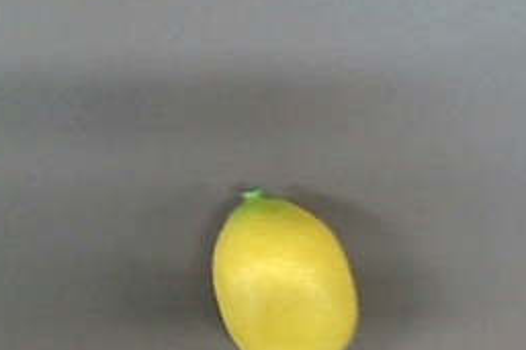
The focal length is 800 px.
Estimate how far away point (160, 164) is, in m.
0.398
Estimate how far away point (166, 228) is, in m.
0.408
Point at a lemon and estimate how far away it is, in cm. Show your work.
Location: (285, 283)
Edge pixels: (223, 227), (345, 349)
Size in pixels = √((345 − 223)² + (349 − 227)²) = 173 px
Physical size ≈ 8.0 cm
Depth = focal length × physical size / size in pixels = 800 × 8.0 / 173 = 37.0 cm
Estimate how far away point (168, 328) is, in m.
0.425
